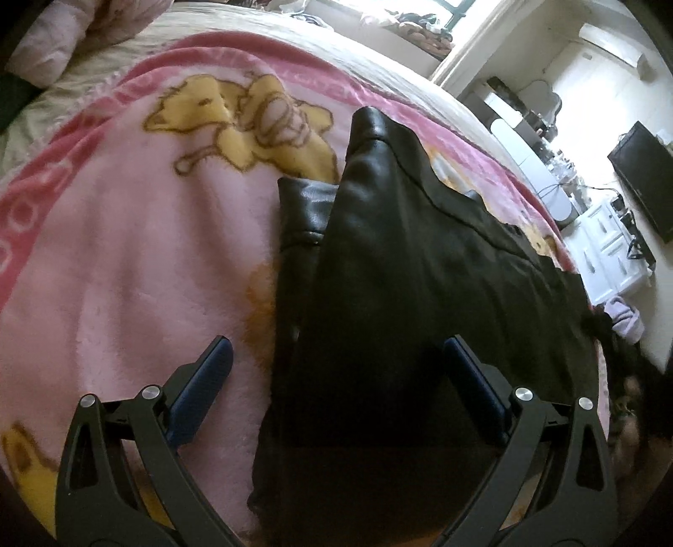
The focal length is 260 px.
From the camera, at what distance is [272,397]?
0.106 metres

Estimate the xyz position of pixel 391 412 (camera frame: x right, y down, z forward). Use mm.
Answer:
(21, 56, 88)

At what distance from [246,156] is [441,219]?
15.3cm

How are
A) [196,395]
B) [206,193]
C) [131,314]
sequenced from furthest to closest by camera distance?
[206,193] > [131,314] > [196,395]

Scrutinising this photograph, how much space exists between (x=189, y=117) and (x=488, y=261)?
0.275m

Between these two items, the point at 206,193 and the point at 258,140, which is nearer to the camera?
the point at 206,193

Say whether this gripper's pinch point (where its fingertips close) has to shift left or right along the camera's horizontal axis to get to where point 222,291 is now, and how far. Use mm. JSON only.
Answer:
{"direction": "left", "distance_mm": 57}

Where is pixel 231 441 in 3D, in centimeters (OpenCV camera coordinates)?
(-4.5, 7.5, 8.7)

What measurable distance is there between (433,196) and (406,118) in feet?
1.082

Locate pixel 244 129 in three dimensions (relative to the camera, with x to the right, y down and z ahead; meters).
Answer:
(-0.084, -0.127, 0.202)

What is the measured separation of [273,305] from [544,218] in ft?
2.383

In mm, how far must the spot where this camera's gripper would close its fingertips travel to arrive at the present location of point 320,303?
38

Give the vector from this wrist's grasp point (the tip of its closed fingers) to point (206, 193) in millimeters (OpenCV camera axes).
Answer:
(-82, -82, 14)

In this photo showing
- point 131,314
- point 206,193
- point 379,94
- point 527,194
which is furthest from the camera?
point 527,194

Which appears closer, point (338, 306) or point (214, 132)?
point (338, 306)

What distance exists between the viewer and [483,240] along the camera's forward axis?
0.603ft

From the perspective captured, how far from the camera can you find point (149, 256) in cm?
11.1

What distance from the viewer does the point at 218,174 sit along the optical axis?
15.5cm

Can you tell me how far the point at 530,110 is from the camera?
1.569 meters

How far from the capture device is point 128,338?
0.087 metres

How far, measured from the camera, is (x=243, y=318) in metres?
0.121

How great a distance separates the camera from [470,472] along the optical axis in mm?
78

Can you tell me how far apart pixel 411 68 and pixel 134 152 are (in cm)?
276.8

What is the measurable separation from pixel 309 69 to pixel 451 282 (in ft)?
1.365

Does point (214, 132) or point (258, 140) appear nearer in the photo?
point (214, 132)

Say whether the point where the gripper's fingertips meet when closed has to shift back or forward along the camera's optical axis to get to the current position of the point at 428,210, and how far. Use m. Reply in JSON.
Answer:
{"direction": "forward", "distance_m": 0.031}

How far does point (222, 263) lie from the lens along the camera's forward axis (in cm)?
12.9
